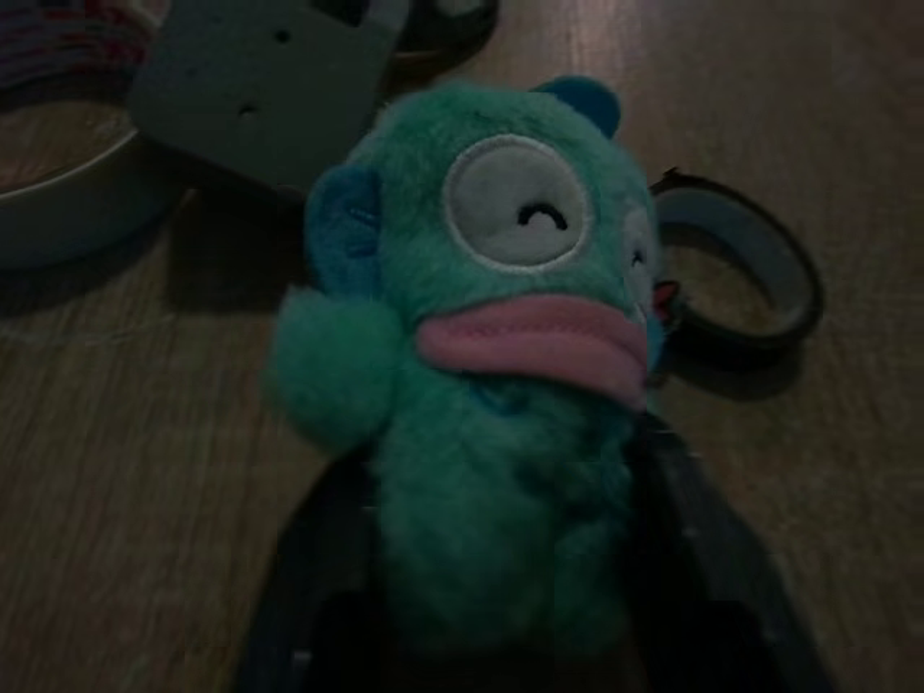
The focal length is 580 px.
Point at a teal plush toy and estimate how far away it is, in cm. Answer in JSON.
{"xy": [506, 363], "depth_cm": 7.6}
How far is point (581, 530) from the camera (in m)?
0.08
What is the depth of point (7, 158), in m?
0.17
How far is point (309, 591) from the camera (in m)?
0.07
